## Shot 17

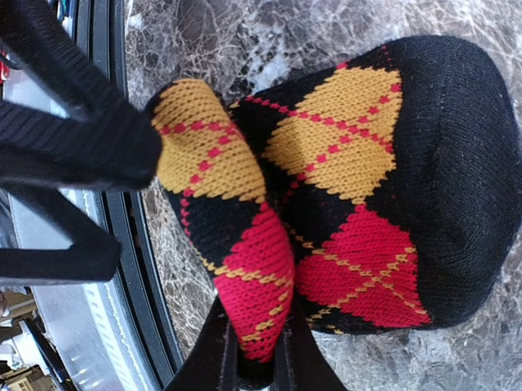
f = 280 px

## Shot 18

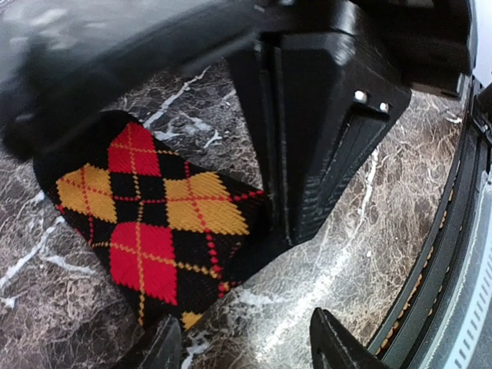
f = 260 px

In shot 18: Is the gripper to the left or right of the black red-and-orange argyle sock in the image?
right
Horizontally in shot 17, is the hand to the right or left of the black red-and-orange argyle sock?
left
